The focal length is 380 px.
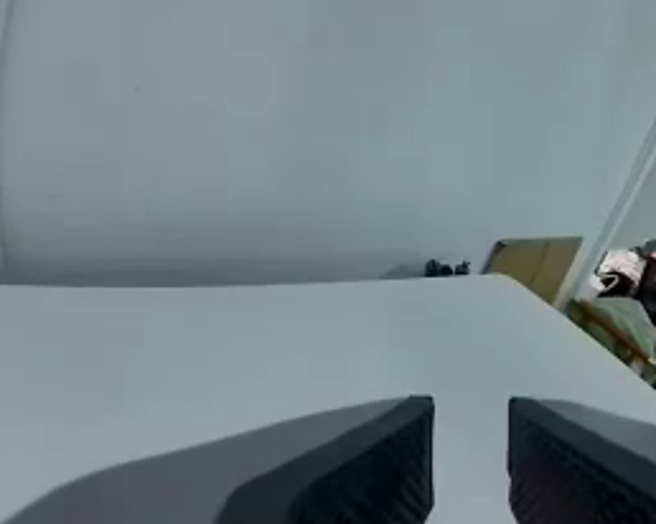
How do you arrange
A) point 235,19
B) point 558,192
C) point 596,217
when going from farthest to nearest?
point 596,217, point 558,192, point 235,19

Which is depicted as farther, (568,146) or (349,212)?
(568,146)

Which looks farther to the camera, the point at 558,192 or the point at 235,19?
the point at 558,192

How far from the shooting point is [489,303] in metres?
0.617

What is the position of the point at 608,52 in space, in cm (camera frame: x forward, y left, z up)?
(74.0, -71.4, 57.4)

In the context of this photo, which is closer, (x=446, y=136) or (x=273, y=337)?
(x=273, y=337)

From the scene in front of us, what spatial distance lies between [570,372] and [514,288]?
229 millimetres

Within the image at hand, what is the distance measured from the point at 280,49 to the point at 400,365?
0.431 meters

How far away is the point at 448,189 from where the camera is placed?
0.771m

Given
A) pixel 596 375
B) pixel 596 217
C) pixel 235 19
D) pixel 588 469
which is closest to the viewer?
pixel 588 469

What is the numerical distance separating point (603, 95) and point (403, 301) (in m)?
0.894

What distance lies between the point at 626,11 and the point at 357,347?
42.69 inches

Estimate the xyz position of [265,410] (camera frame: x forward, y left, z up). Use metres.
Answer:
(0.374, 0.063, -0.140)

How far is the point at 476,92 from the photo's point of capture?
650mm

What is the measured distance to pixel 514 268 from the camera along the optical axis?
1076 mm

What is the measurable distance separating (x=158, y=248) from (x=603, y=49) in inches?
42.97

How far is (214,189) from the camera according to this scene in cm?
55.9

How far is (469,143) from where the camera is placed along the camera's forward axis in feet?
2.368

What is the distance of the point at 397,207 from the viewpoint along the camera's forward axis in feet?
2.404

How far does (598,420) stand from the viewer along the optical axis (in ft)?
0.249

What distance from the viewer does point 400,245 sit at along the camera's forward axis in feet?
2.616

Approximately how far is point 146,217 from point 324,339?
291 mm

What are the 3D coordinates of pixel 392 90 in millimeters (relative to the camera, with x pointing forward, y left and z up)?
(580, -92, 277)
